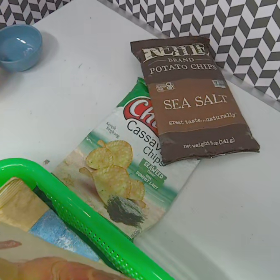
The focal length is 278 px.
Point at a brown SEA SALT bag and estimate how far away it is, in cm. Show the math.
Pixel: (190, 99)
Edge pixels: (152, 108), (229, 87)
Size in pixels = sqrt((229 - 152)**2 + (108 - 87)**2) = 80 px
True size ~ 15.4 cm
Depth = focal length * true size / size in pixels = 278 * 15.4 / 80 = 53.5 cm
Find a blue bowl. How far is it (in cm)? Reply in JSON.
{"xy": [16, 47], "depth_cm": 62.5}
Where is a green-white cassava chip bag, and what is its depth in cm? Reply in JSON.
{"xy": [121, 164], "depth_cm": 48.3}
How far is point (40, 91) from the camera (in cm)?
57.9
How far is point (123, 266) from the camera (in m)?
0.331
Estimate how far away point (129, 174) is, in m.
0.473
